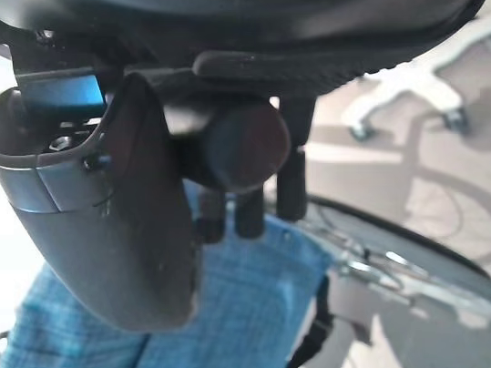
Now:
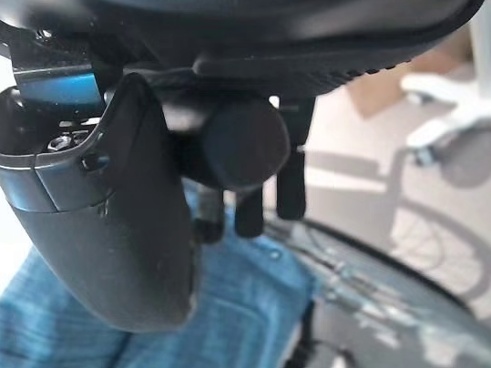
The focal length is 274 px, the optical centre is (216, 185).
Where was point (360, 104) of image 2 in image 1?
hidden
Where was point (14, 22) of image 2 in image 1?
on the gripper
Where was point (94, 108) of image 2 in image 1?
on the gripper
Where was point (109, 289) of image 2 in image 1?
on the gripper
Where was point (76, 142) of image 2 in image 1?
on the gripper
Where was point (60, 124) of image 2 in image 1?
on the gripper
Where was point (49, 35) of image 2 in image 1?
on the gripper
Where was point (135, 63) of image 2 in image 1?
on the gripper
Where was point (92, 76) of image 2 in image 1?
on the gripper
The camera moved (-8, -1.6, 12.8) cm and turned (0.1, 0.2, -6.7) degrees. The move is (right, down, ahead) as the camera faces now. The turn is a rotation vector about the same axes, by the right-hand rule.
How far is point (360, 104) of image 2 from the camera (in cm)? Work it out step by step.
In image 1: hidden, so can't triangulate
Depth ≈ 84.2 cm
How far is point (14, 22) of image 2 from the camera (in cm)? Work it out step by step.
In image 1: it moves with the camera, so can't triangulate
Depth ≈ 5.2 cm
